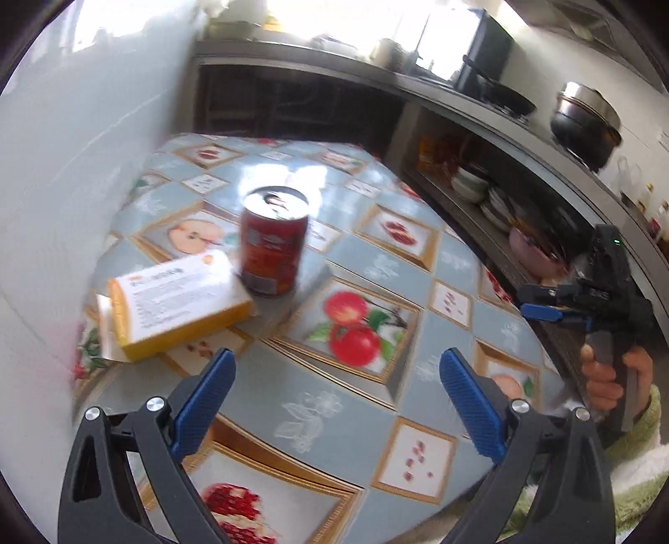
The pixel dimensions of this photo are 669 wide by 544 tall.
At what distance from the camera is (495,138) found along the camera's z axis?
2.033ft

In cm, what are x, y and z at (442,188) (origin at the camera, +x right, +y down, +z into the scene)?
(45.5, -39.1, 96.7)

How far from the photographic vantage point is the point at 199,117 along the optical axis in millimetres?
1031

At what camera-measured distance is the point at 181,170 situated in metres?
0.369

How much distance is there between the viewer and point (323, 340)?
227mm

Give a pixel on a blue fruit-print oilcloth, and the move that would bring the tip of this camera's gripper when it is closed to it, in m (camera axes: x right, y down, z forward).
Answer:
(376,268), offset (0.052, -0.052, 0.187)

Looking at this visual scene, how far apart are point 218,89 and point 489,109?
4.421ft

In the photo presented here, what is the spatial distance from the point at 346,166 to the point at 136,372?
552 millimetres

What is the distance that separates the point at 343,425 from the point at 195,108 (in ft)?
4.128

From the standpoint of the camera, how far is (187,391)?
0.075m

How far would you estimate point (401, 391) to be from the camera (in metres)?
0.209

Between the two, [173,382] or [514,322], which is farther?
[514,322]

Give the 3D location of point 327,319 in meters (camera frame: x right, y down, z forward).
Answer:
(-0.007, 0.036, 0.245)

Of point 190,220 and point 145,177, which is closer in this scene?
point 190,220

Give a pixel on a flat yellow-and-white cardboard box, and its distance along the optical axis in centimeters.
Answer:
(180,303), 17.2 centimeters

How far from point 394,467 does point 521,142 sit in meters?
0.824

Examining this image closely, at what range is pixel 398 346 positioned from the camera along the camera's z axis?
0.243m

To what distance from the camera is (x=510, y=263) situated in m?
0.714

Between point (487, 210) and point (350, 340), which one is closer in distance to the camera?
point (350, 340)
